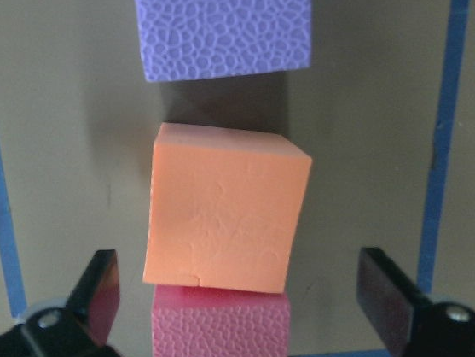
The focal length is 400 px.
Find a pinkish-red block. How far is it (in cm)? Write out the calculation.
Location: (205, 327)
Endpoints: (152, 325), (288, 325)
Size in pixels = 288 - 152 = 136 px
True size ≈ 5.9 cm
Distance from the camera = focal length × true size / size in pixels = 400 × 5.9 / 136 = 17.4 cm
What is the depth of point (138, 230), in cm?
21.9
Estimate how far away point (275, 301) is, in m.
0.175
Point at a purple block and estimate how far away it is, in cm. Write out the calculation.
Location: (217, 16)
Endpoints: (138, 18), (309, 18)
Size in pixels = 309 - 138 = 171 px
True size ≈ 5.8 cm
Distance from the camera = focal length × true size / size in pixels = 400 × 5.8 / 171 = 13.6 cm
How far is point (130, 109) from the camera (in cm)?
20.2
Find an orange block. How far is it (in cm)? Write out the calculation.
Location: (229, 186)
Endpoints: (151, 202), (299, 214)
Size in pixels = √((299 - 151)² + (214 - 202)²) = 148 px
True size ≈ 5.9 cm
Distance from the camera = focal length × true size / size in pixels = 400 × 5.9 / 148 = 15.9 cm
